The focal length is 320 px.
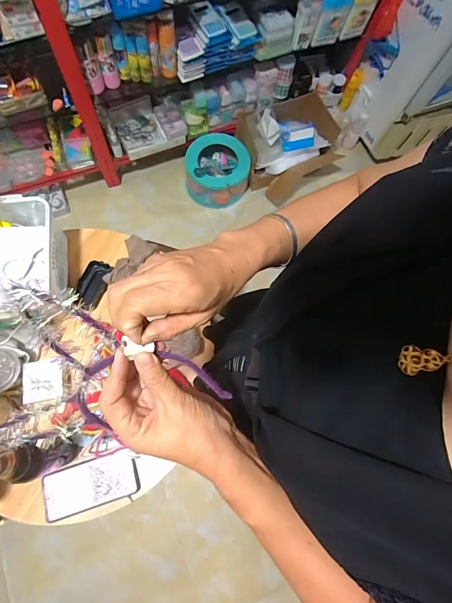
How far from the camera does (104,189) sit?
1461 millimetres

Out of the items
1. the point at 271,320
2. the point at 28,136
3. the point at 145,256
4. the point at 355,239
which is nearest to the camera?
the point at 355,239

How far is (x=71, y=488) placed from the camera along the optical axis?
552 mm

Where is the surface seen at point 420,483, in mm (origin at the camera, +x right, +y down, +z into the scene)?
(97, 91, 173)

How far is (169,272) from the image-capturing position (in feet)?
0.798

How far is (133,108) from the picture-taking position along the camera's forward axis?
1325 millimetres

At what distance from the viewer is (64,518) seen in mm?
538

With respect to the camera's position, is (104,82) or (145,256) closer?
(145,256)

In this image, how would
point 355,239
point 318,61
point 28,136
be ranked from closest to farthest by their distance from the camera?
point 355,239 < point 28,136 < point 318,61

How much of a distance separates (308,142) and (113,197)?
0.917 metres

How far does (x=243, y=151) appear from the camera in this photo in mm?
1496

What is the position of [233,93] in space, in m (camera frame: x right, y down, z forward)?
(0.026, -0.887, 1.346)

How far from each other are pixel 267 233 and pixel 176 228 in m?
1.246

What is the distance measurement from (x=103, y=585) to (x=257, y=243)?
1333 millimetres

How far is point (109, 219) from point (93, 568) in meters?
1.360

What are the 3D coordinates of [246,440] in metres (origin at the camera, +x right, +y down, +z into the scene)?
(0.016, 0.126, 0.300)

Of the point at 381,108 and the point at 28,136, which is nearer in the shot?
the point at 28,136

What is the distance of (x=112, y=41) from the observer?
38.09 inches

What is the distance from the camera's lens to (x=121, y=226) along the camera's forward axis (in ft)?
4.876

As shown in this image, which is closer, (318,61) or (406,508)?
(406,508)

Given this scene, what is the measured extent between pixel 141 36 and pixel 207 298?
45.07 inches

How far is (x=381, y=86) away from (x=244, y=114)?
24.86 inches

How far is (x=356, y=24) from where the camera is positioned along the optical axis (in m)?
1.267
